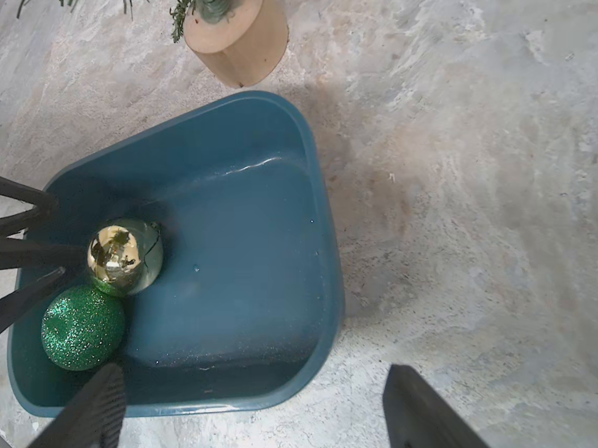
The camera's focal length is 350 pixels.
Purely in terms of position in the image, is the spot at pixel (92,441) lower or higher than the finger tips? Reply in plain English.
The spot at pixel (92,441) is lower in the image.
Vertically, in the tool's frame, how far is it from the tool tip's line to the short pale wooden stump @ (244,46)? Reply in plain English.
Shift 0.050 m up to line up.
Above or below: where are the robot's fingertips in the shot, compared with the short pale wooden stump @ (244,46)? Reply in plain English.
The robot's fingertips appear below the short pale wooden stump @ (244,46) in the shot.
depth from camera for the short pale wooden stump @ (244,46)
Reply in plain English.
0.276 m or so.
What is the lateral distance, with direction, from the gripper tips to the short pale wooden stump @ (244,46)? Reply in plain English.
Roughly 0.009 m to the left for the short pale wooden stump @ (244,46).
